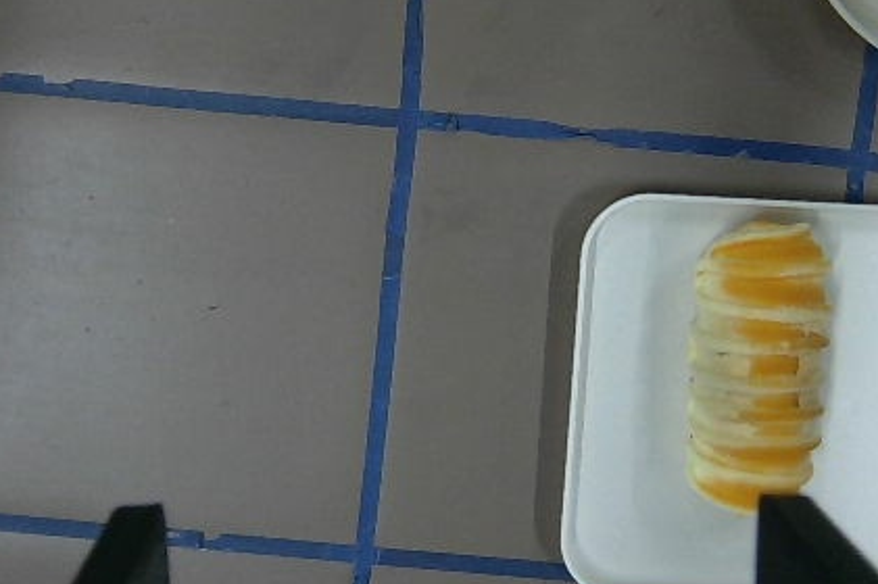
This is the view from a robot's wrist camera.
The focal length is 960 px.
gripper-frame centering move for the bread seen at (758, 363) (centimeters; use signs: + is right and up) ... [17.1, -6.6]
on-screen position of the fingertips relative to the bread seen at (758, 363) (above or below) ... below
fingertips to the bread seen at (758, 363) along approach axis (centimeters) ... 30.9
